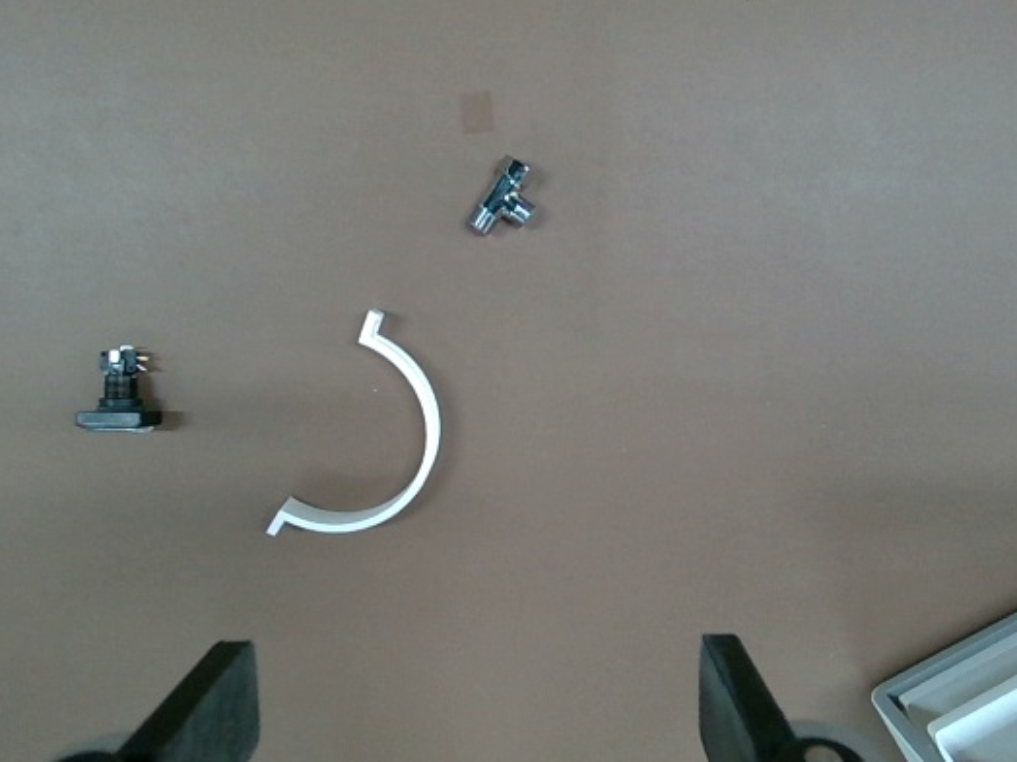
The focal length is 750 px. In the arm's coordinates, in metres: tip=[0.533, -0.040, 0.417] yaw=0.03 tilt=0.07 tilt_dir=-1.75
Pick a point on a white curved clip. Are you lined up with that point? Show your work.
White curved clip: at (431, 433)
Going straight down, the gripper lands at: (524, 365)
Gap right in the image ≈ -0.073 m
Gap up in the image ≈ -0.050 m
Image right, in the arm's axes = (cos(yaw), sin(yaw)) = (cos(0.03), sin(0.03)) = (1.000, 0.030)
Image up, in the arm's axes = (-sin(yaw), cos(yaw)) = (-0.030, 1.000)
Move = gap right · image right + gap up · image up = -0.073 · (1.000, 0.030) + (-0.050) · (-0.030, 1.000) = (-0.071, -0.052) m
Goal = tip + move = (0.533, -0.040) + (-0.071, -0.052) = (0.462, -0.092) m
Distance to move = √((-0.071)² + (-0.052)²) = 0.088 m
Lined up (within 0.02 m)? 0.088 ≥ 0.02, so no
